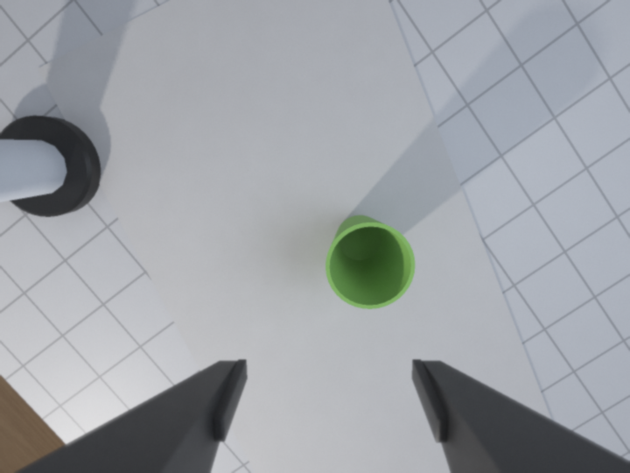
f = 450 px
Measured only along the gripper's pointing direction, how far away from the fingertips is the cup? Answer: approx. 299 mm
Measured only along the gripper's pointing direction, how far away from the fingertips is pixel (333, 44)? Answer: approx. 311 mm
The cup is on the left or the right of the end effector? Answer: right
Distance and direction, both horizontal and vertical, from the gripper's aim to pixel (292, 460)? Answer: left: 36 mm / down: 263 mm
left or right for pixel (416, 323) Answer: right
How far should the hand move laterally to line up with pixel (333, 44)? Answer: right: 5 mm
If I'm looking through this camera, how far away is pixel (292, 460)? Answer: approx. 473 mm
Where along the depth axis is pixel (416, 323), counting from the camera? Answer: approx. 440 mm
